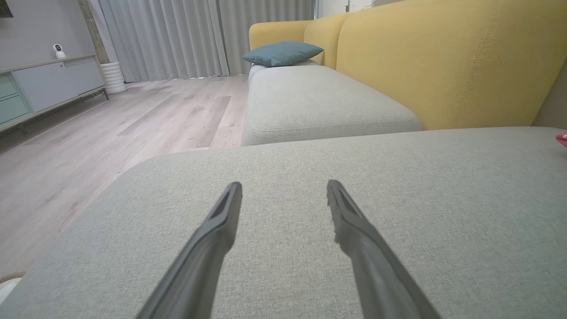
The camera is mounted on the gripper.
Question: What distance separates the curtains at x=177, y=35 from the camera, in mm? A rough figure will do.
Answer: ~3137 millimetres

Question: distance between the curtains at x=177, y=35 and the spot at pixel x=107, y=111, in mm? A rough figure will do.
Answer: ~1775 millimetres

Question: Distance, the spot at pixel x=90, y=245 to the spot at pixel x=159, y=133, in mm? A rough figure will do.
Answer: ~1467 millimetres

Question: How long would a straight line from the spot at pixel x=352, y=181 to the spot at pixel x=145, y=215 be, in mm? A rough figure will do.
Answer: ~292 millimetres

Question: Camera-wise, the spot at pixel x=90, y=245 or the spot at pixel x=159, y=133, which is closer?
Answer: the spot at pixel x=90, y=245

